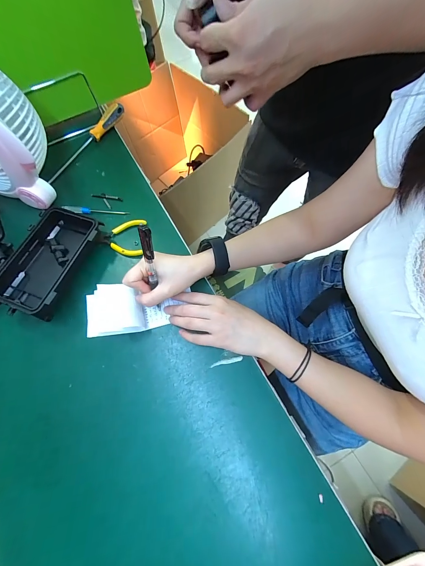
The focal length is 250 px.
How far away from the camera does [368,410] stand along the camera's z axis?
326 millimetres

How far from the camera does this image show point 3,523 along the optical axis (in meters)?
0.316

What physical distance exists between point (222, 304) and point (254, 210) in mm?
447

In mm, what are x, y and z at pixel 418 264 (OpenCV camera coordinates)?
(185, -17, 228)

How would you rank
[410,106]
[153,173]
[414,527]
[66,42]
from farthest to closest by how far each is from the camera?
[153,173], [414,527], [66,42], [410,106]

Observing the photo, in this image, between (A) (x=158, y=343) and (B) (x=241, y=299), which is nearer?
(A) (x=158, y=343)

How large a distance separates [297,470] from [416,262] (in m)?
0.284

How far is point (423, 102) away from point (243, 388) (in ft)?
1.173

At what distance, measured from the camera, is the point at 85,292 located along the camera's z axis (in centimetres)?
41.7

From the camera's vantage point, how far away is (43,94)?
502mm

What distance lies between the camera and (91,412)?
36.1 centimetres

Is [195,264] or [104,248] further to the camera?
[104,248]

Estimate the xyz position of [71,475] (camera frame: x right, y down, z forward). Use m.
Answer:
(-0.188, 0.258, 0.338)

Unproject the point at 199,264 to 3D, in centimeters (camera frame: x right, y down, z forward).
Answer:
(-1.9, -2.7, 37.6)

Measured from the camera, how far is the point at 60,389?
372 mm

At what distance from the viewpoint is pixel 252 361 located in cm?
36.7

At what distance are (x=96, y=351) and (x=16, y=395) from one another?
0.124 meters

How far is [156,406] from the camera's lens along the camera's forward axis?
14.07 inches

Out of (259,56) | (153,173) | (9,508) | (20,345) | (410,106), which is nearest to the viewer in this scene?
(410,106)

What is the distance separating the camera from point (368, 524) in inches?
31.29

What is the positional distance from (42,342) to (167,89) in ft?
3.455

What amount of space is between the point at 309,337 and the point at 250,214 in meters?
0.417

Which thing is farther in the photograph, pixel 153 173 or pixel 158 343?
pixel 153 173
